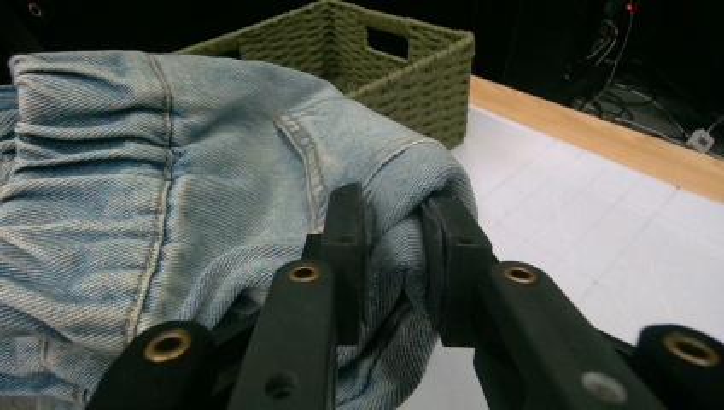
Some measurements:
Can you estimate how far the spot at pixel (x=627, y=31) is from the shorts at (x=393, y=257)? Give it in mm.
1964
Depth estimate for the shorts at (x=393, y=257), please. Give it in mm.
94
Has the spot at pixel (x=627, y=31) got more than 700 mm of space between it and the camera? True or false?
True.
Need depth of the spot at pixel (x=198, y=152) from the camera. Give it in mm.
151
Measure the straight-line distance from the spot at pixel (x=431, y=272) to the spot at pixel (x=603, y=123). Give it in mm.
481
Camera-wise, the spot at pixel (x=441, y=316) or the spot at pixel (x=603, y=123), which is closer?
spot at pixel (x=441, y=316)
What's the 3D distance the spot at pixel (x=441, y=316) to the spot at pixel (x=224, y=176)? Give it in mm.
107
